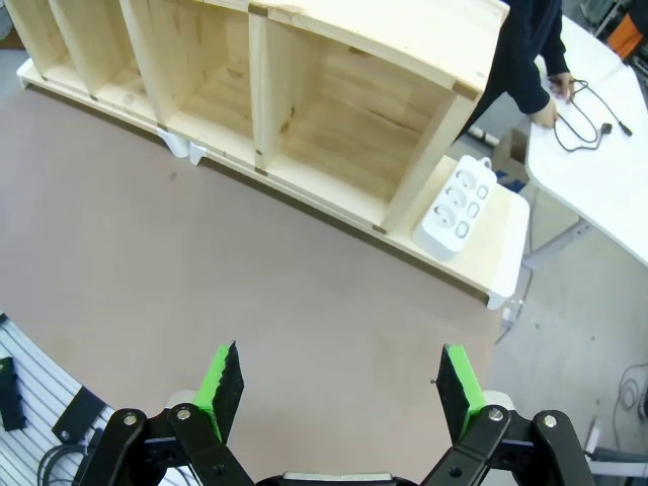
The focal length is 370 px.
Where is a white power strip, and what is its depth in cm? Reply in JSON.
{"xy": [441, 233], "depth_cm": 48.8}
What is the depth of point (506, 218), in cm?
56.3
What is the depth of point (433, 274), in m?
0.564
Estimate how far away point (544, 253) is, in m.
1.016
